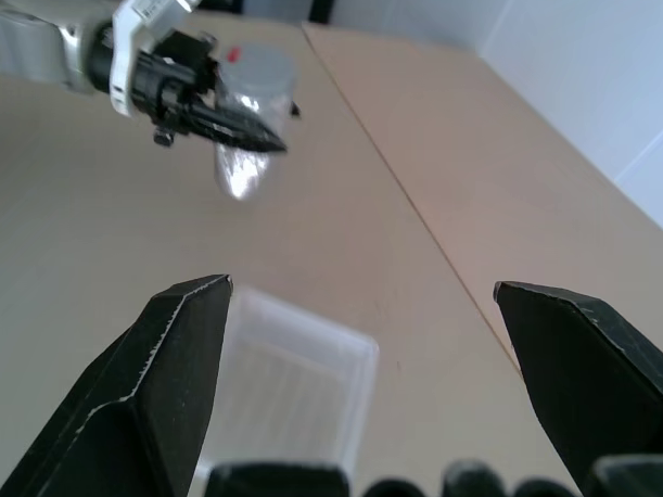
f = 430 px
Camera-to-spot at (x=59, y=63) range?

Around 10.7 inches.

How far is the jar at (x=253, y=91) away from the spot at (x=548, y=276)?

Around 14.7 inches.

How far is it from the spot at (x=373, y=170) over to the spot at (x=214, y=66)?

Around 9.8 inches.

From the camera, how far is the spot at (x=548, y=276)?

Around 18.6 inches.

